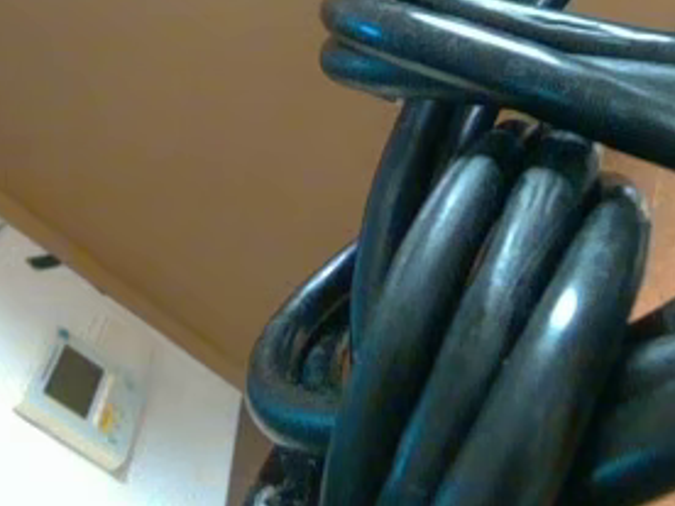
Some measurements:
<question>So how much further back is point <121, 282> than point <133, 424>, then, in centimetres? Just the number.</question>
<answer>13.2</answer>
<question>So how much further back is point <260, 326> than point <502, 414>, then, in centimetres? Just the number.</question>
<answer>97.7</answer>
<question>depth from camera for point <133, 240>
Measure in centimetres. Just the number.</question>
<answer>97.7</answer>
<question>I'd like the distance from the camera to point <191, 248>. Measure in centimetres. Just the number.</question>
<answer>98.0</answer>
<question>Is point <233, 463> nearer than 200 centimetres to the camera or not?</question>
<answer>Yes.</answer>
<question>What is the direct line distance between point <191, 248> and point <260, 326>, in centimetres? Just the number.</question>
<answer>14.1</answer>
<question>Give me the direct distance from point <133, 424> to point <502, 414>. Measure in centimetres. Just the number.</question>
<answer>85.7</answer>
